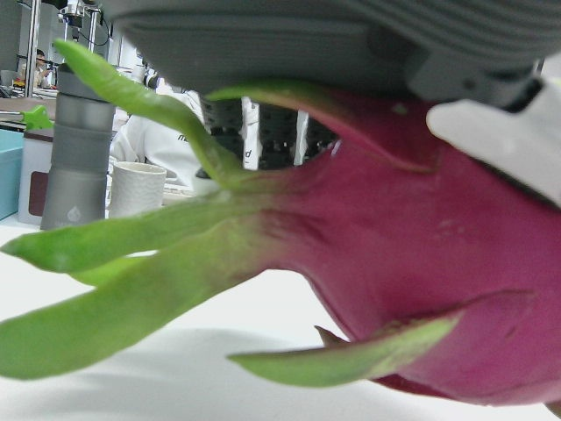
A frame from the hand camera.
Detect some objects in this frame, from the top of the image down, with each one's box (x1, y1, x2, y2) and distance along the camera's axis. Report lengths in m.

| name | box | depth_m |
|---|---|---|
| gray water bottle | [40, 64, 115, 230] | 0.509 |
| white box | [18, 128, 53, 225] | 0.556 |
| blue box | [0, 130, 24, 219] | 0.559 |
| white textured cup | [108, 161, 167, 218] | 0.640 |

